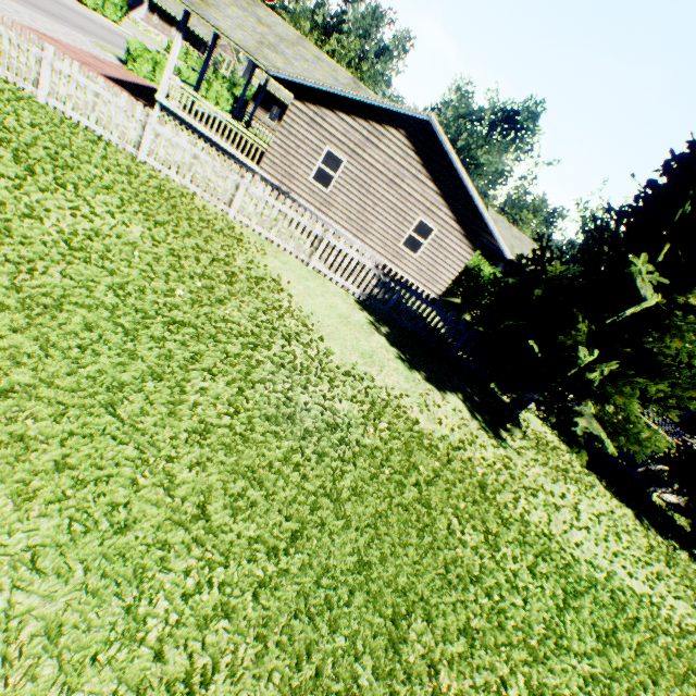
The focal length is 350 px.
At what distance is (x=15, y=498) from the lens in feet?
7.69

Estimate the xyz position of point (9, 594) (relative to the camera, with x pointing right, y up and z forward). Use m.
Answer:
(-1.98, -1.44, 2.04)

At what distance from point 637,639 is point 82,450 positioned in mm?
7781

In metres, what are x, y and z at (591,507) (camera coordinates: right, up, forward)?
(5.85, -3.83, 8.38)

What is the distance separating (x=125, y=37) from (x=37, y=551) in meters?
52.1

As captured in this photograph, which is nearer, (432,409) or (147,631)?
(147,631)

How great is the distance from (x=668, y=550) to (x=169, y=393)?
12.6m

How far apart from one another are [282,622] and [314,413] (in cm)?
250

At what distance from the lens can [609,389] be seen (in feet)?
21.5

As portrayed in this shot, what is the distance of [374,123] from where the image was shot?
47.2 ft

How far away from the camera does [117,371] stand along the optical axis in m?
3.53

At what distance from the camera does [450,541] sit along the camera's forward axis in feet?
14.8

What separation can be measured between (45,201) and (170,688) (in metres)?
6.21

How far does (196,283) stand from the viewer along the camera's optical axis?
567 cm

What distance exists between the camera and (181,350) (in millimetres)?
4262

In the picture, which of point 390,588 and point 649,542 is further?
point 649,542

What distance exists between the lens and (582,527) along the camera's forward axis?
7219mm

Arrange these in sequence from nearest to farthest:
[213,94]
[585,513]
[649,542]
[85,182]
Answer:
[85,182] < [585,513] < [649,542] < [213,94]

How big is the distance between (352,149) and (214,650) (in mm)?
16405

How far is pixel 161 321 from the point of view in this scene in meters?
4.41

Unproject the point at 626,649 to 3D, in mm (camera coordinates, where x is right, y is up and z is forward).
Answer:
(3926, -4248, 4898)

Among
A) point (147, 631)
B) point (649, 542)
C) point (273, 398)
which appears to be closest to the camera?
point (147, 631)

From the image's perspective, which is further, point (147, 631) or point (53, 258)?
point (53, 258)
